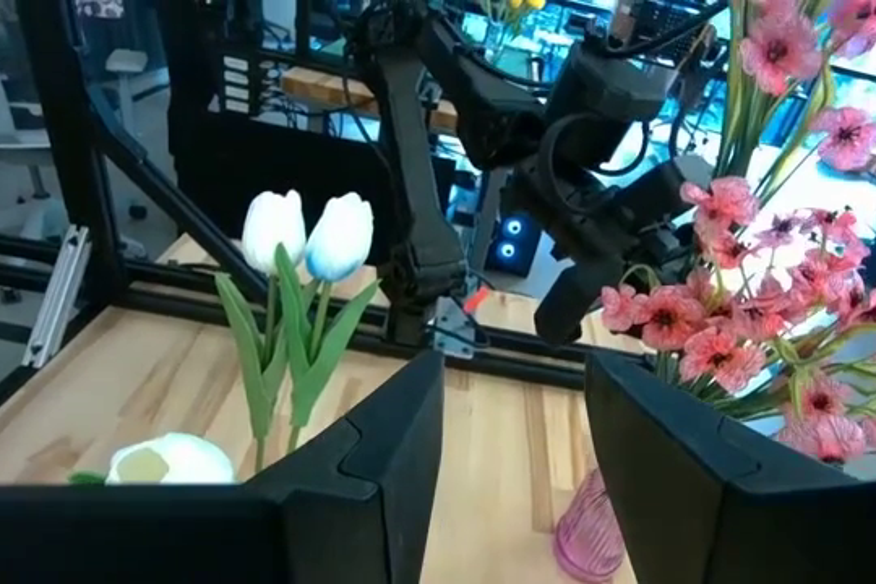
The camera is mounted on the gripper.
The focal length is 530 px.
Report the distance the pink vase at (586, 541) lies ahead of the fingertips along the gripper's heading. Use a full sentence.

The pink vase at (586, 541) lies ahead of the gripper tips, along the gripper axis, by 25.0 centimeters.

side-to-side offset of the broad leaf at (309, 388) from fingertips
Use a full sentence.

Compared with the fingertips, the broad leaf at (309, 388) sits off to the side by 11.1 centimeters left.

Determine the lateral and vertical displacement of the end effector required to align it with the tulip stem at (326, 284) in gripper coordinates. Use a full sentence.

The in-plane displacement from the gripper axis to the tulip stem at (326, 284) amounts to 9.7 centimeters left and 4.9 centimeters down.

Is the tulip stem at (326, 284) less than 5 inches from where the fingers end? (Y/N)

N

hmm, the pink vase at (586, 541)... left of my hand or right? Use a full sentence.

To center on the pink vase at (586, 541), the arm must translate right.

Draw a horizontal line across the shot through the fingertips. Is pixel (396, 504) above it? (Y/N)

N.

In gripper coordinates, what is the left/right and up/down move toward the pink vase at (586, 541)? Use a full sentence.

The sideways and vertical offset from the gripper's axis to the pink vase at (586, 541) is 8.3 centimeters right and 30.8 centimeters down.

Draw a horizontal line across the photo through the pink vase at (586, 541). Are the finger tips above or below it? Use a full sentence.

In the photo, the finger tips are above the pink vase at (586, 541).

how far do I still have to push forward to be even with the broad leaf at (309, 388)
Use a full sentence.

To be level with the broad leaf at (309, 388), the gripper must still advance 17.6 centimeters.

